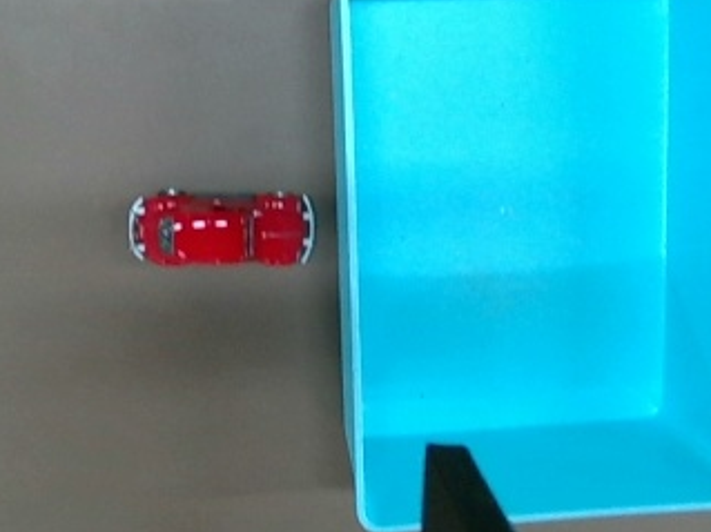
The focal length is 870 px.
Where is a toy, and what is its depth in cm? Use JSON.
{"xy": [181, 228], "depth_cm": 52.4}
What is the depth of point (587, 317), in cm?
58.0
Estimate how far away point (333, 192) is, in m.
0.57
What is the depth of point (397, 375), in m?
0.58
